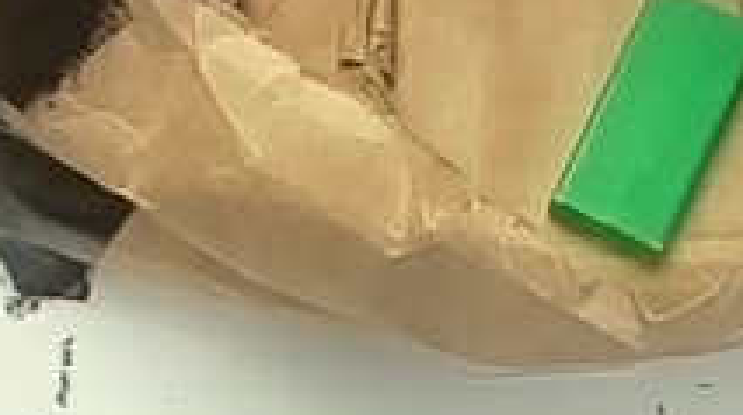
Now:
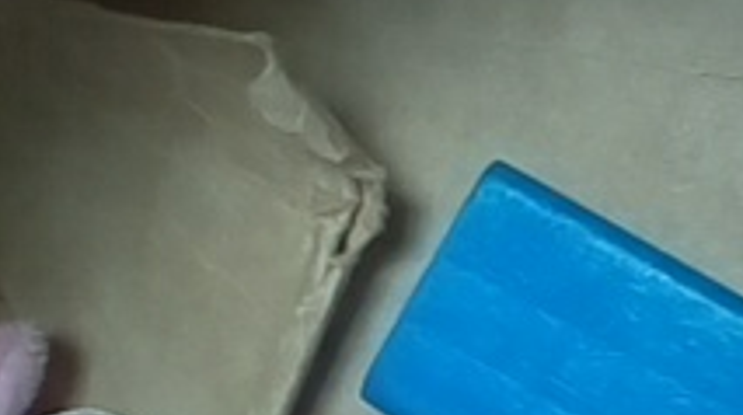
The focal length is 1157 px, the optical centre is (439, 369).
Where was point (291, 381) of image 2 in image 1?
out of view
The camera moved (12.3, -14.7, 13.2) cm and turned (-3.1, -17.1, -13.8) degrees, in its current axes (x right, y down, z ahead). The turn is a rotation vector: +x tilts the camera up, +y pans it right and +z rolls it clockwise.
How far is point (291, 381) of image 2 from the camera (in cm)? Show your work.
In image 1: out of view, so can't triangulate
Estimated depth ≈ 13.7 cm
